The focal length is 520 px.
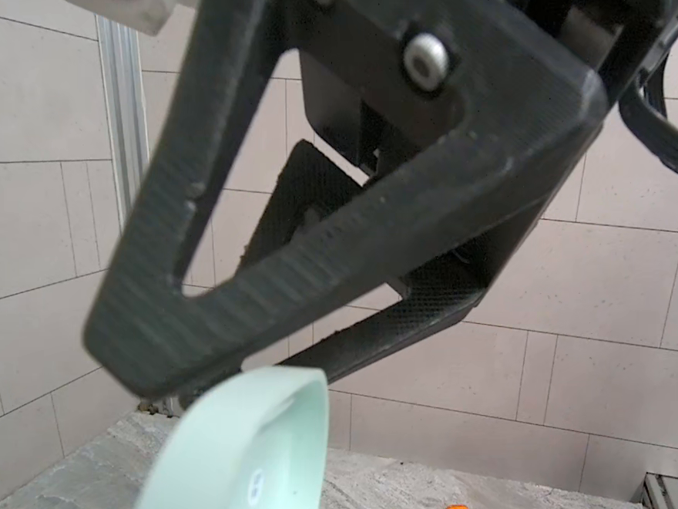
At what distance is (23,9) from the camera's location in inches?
25.22

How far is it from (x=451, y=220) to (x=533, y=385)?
0.64 meters

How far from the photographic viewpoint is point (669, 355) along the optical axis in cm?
57.2

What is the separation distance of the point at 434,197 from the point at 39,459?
2.488 feet

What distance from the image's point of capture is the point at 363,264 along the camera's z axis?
0.08 m

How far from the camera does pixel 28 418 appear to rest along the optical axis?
667 mm

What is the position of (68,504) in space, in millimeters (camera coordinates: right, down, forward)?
(-299, 267, 604)

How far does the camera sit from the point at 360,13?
0.269ft

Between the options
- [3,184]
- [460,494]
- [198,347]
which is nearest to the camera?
[198,347]

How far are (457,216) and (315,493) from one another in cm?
6.2

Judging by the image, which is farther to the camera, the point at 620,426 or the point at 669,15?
the point at 620,426

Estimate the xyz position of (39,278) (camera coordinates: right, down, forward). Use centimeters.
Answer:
(-34.6, 3.3, 67.4)

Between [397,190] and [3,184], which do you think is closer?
[397,190]

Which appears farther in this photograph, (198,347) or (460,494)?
(460,494)

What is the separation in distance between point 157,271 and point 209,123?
22mm

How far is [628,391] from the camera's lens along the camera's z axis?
596 mm

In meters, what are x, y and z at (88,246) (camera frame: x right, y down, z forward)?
(-0.317, -0.003, 0.735)

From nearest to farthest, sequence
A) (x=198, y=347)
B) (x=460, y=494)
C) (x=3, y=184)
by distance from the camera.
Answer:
(x=198, y=347) < (x=460, y=494) < (x=3, y=184)

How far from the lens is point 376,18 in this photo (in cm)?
8.1

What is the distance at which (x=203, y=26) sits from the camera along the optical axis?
8.7 cm

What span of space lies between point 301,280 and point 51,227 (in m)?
0.69

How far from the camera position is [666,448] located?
58.9cm

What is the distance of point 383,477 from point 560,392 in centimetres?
25.4
